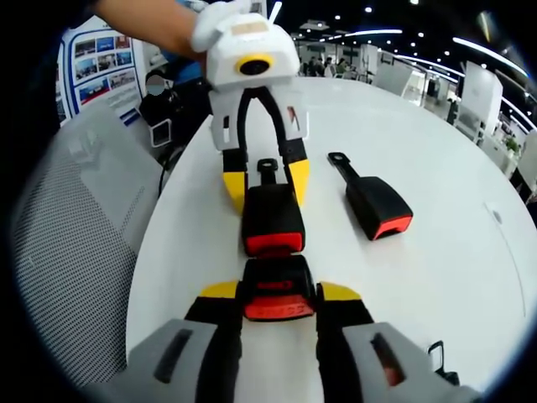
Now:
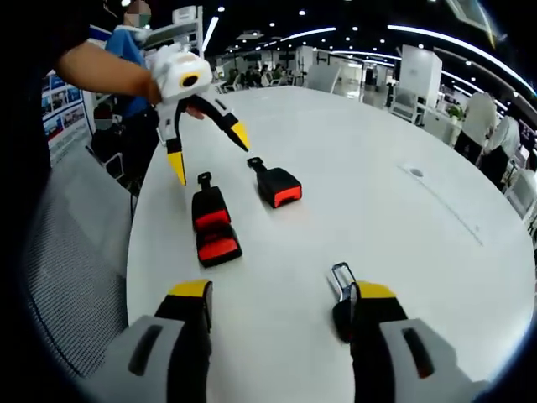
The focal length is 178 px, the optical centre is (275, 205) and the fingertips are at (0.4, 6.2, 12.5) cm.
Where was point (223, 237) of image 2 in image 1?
[295, 293]
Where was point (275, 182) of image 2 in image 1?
[379, 203]
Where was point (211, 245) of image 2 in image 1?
[273, 302]
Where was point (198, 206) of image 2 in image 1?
[257, 217]
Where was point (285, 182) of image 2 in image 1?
[393, 206]
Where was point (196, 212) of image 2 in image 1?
[250, 225]
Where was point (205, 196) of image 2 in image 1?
[269, 202]
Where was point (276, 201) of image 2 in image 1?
[378, 232]
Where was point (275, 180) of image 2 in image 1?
[378, 200]
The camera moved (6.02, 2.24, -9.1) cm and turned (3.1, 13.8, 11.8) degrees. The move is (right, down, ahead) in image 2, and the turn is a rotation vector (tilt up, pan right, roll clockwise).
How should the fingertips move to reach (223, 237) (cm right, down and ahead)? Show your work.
Same point in image 1: (295, 293)
Lens distortion: small
With the camera's turn undone = (295, 293) rotated by (-3.1, -13.8, -11.8) degrees = (271, 303)
Shift in y = 303 - 237 = 66 px
Pixels from centre = 303 - 205 = 98 px
Depth = (focal length * move down - pixels from centre * move ahead) / shift = (178 * 2.24 - 98 * (-9.1)) / 66 = (398.72 - (-891.8)) / 66 = 1290.52 / 66 = 19.6 cm
Right of the camera ~ -6.0 cm
Down from the camera ~ 3.6 cm
Offset = (right, down, depth) - fingertips = (-6.0, 3.6, 19.6) - (0.4, 6.2, 12.5) = (-6.4, -2.6, 7.1) cm
Between the fingers? no
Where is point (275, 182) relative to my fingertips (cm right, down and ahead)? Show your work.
Same point in image 1: (379, 203)
Lens distortion: too large to triangulate
Depth by eye ~ 25.9 cm
Right of the camera = (x - centre x) * depth / focal length = (275 - 275) * 25.9 / 178 = 0.0 cm
Down from the camera = (y - centre y) * depth / focal length = (182 - 205) * 25.9 / 178 = -3.3 cm
Offset = (right, down, depth) - fingertips = (0.0, -3.3, 25.9) - (0.4, 6.2, 12.5) = (-0.4, -9.5, 13.4) cm
Between the fingers? no
